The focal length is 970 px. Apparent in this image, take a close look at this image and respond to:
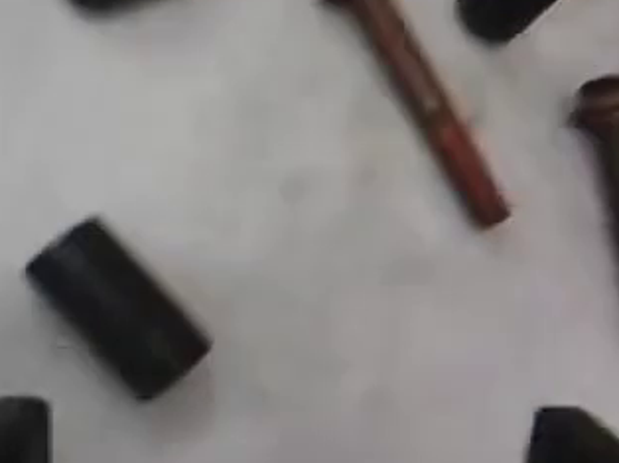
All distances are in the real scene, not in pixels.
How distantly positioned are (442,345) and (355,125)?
54 millimetres

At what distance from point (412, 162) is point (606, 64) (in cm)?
7.1

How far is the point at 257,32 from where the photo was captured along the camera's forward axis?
221 millimetres

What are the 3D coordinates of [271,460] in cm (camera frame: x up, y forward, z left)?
(-4.4, 18.8, 0.7)

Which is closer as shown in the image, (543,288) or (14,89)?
(14,89)

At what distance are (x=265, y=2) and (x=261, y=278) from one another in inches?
2.68

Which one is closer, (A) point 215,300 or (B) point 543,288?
(A) point 215,300

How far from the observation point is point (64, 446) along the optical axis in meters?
0.173

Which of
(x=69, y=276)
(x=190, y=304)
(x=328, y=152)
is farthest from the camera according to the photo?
(x=328, y=152)

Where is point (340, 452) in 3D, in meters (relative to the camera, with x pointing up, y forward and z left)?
(-0.044, 0.194, -0.006)

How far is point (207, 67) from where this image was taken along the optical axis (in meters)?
0.212

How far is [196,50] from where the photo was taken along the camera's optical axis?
213mm

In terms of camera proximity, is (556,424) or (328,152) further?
(328,152)

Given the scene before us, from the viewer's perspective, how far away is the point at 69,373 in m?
0.178

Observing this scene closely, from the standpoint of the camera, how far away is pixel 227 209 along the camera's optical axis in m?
0.202

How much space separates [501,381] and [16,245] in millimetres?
107

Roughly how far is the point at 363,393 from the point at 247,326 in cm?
2.8

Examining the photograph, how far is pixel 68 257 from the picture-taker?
0.556 feet

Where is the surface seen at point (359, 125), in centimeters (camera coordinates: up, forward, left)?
(2.4, 22.3, -1.2)

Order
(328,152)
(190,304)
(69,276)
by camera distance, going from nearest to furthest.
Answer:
(69,276) < (190,304) < (328,152)

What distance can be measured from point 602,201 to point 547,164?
1.7 cm

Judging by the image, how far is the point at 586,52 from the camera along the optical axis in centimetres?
26.0

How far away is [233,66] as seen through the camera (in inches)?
8.48
